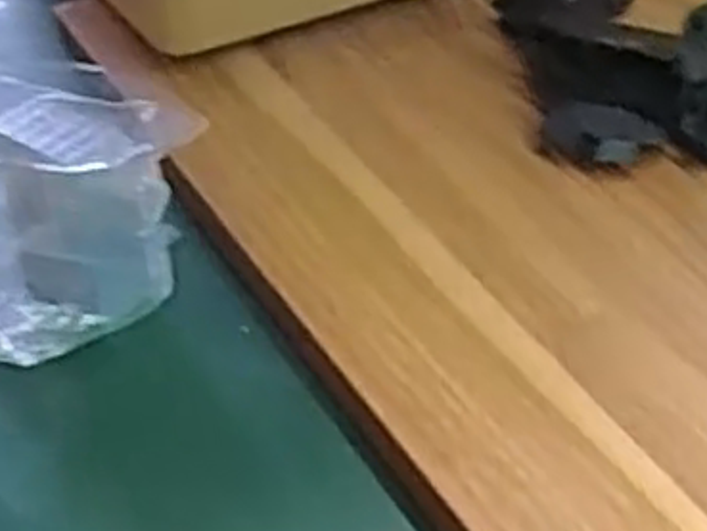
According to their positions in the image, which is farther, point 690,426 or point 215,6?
point 215,6

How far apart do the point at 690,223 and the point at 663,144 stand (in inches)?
2.28

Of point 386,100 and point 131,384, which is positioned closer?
point 131,384

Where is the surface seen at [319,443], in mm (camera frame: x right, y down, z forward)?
(-16, 85, 620)

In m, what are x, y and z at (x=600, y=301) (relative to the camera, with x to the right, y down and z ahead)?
(0.124, 0.018, 0.655)

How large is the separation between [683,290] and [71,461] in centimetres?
31.3

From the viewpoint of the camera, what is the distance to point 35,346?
2.152 feet

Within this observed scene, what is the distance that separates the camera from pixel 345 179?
72.5cm

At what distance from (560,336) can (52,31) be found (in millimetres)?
434

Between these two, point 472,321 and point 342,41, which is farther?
point 342,41

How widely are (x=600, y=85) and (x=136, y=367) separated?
0.317 meters

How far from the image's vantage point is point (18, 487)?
0.617 meters

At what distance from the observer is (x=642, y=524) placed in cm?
55.5

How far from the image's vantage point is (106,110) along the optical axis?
0.608m

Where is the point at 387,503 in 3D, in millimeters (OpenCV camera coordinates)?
(16, 108, 594)

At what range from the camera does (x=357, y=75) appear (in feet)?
2.700

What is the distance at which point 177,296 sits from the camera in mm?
686

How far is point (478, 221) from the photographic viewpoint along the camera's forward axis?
72.9cm

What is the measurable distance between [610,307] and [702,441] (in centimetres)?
9.0

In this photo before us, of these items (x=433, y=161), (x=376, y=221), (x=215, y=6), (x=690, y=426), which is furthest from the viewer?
(x=215, y=6)

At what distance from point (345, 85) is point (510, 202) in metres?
0.152

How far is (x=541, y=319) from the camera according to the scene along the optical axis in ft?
2.172

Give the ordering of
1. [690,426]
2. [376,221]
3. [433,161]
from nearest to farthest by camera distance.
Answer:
[690,426] < [376,221] < [433,161]
